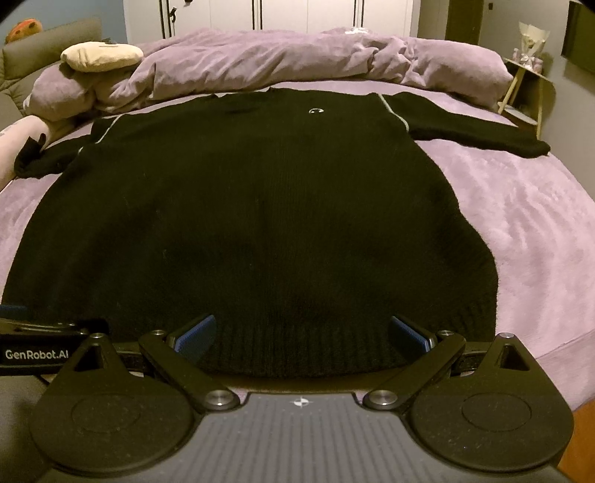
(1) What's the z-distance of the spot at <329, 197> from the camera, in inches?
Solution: About 10.8 in.
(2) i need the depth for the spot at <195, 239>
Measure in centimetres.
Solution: Looks like 23.9 cm.
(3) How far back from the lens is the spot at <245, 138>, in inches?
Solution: 14.6 in or so.
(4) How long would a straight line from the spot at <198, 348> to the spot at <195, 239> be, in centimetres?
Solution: Best guess: 15.2 cm.
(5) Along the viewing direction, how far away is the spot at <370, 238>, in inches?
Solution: Looks like 9.5 in.
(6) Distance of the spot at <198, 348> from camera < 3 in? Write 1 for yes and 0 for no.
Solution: 0
